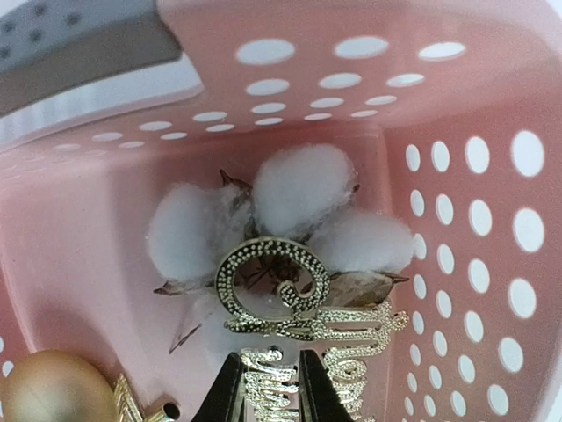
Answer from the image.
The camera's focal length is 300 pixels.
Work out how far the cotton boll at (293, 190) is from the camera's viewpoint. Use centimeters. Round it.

Approx. 8 centimeters

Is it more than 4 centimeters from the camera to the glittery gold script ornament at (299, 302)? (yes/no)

Yes

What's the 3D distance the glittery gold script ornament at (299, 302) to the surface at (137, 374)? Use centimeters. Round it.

Approx. 9 centimeters

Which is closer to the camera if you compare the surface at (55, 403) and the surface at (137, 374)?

The surface at (55, 403)

